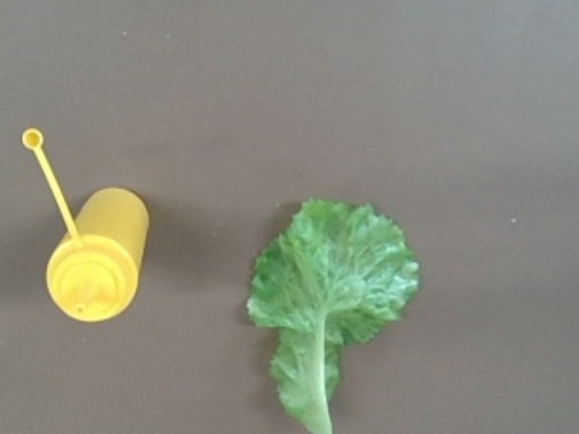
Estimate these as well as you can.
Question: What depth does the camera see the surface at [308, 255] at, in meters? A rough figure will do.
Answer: Estimated at 0.51 meters.

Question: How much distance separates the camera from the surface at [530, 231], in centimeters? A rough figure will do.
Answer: It's 55 centimeters away.

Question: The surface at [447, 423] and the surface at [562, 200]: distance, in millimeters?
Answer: About 191 millimeters apart.

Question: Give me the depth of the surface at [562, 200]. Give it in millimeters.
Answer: I'd say 549 millimeters.

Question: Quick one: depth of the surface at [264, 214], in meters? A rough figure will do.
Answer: Approximately 0.52 meters.

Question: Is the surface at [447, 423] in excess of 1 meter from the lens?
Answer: nope

